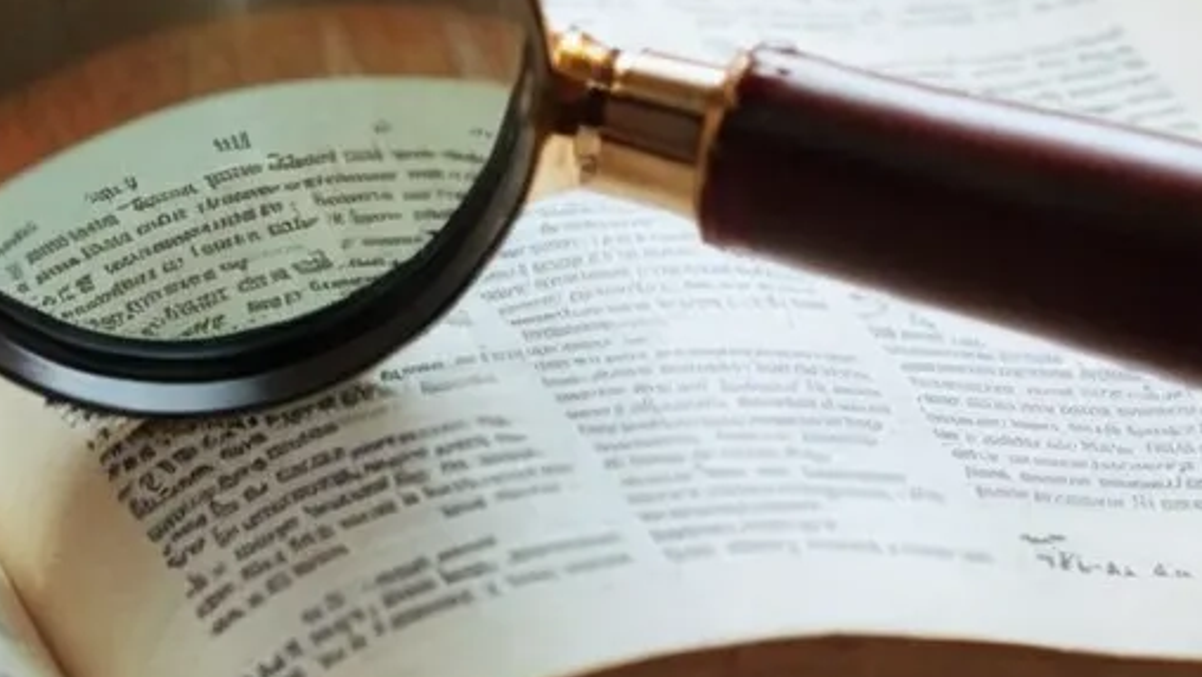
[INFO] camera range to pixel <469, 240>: 19 inches
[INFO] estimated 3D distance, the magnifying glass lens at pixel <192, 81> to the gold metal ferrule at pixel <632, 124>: 2 inches
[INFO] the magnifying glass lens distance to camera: 19 inches
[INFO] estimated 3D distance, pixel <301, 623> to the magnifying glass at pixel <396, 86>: 2 inches
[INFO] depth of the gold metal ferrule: 18 inches
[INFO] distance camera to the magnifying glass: 19 inches
